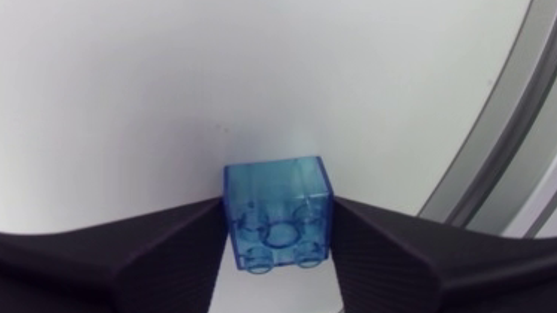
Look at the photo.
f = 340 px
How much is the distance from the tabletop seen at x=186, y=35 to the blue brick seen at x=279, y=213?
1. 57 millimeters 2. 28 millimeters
1
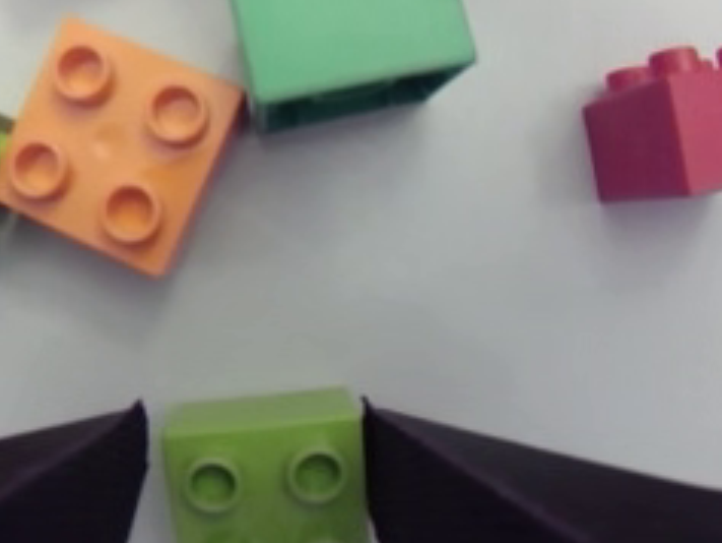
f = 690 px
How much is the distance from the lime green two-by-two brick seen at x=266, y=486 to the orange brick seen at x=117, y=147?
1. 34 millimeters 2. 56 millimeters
2
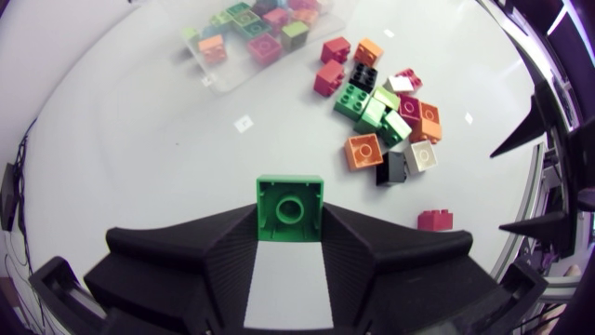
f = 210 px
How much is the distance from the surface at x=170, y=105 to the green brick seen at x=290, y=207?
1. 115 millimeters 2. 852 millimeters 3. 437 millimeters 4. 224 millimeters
4
